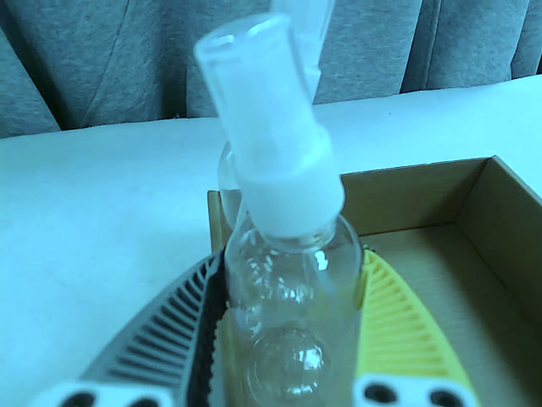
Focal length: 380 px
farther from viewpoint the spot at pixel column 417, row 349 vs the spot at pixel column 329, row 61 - The spot at pixel column 329, row 61.
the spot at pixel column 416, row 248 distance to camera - 23.3 centimeters.
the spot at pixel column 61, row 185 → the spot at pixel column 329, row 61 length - 24.8 centimeters.
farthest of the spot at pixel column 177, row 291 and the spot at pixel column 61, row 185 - The spot at pixel column 61, row 185.
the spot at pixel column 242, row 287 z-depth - 11.2 centimeters.
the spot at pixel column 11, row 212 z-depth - 27.4 centimeters.
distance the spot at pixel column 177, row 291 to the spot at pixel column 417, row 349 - 6.3 centimeters.
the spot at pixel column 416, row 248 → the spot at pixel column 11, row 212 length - 27.7 centimeters.
